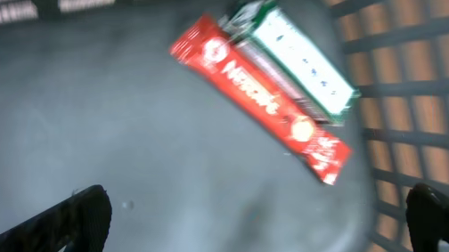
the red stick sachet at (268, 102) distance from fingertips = 11.2 centimeters.
